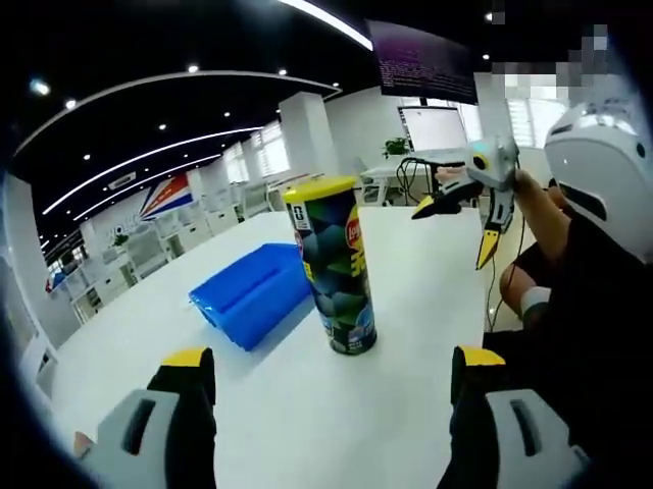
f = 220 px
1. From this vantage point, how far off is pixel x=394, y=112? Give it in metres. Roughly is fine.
3.82
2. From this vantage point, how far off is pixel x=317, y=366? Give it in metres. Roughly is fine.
0.25
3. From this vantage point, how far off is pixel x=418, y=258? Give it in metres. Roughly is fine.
0.44
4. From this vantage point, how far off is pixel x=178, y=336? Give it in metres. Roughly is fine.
0.34
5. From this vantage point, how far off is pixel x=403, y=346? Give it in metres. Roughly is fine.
0.25
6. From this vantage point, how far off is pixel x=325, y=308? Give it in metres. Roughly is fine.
0.22
